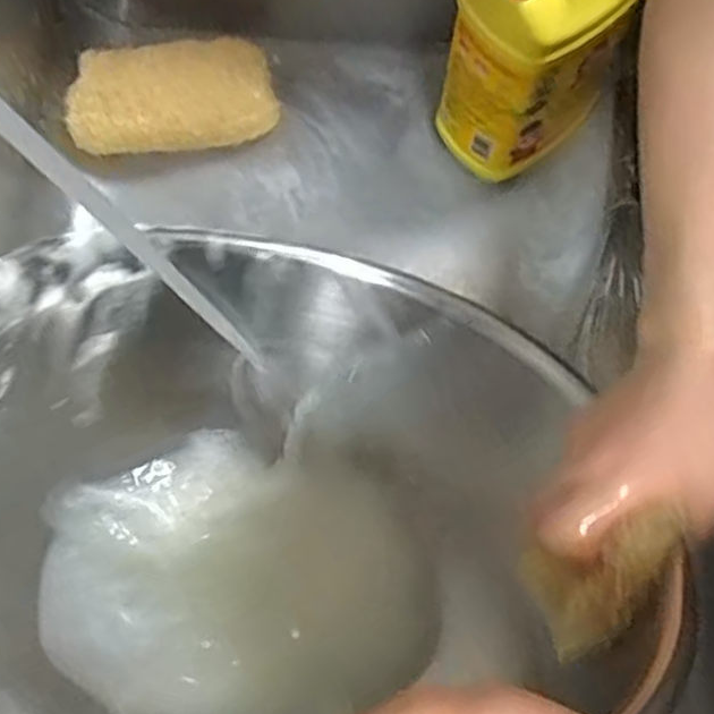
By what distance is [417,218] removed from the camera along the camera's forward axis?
0.706m

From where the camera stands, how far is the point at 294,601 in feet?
1.864

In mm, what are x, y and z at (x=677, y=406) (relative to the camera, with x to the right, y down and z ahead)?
(152, 23, 363)

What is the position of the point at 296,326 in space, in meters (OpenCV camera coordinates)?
(-0.039, -0.018, 0.530)

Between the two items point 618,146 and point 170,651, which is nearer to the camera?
point 170,651

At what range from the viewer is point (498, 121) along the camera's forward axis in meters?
0.632

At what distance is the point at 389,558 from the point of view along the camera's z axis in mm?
581

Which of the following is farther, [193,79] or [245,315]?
[193,79]

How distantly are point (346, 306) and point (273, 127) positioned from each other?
0.946ft

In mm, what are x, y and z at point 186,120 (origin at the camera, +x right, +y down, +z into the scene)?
(-140, -193, 701)

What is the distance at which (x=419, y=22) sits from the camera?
2.462 feet

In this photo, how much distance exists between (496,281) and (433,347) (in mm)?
174

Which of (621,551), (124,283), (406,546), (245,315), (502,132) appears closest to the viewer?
(621,551)

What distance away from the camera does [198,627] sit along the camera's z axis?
54.8 centimetres

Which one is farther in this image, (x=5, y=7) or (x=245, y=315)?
(x=5, y=7)

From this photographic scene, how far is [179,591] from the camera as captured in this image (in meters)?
0.551

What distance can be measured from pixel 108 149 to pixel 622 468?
1.766 ft

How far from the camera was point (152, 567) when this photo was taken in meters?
0.549

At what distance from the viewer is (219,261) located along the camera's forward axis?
49.1 centimetres

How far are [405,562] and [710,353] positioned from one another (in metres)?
0.296

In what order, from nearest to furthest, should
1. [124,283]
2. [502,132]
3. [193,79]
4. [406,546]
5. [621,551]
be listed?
[621,551] < [124,283] < [406,546] < [502,132] < [193,79]

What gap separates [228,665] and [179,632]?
0.042m

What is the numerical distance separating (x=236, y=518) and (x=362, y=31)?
0.460 meters
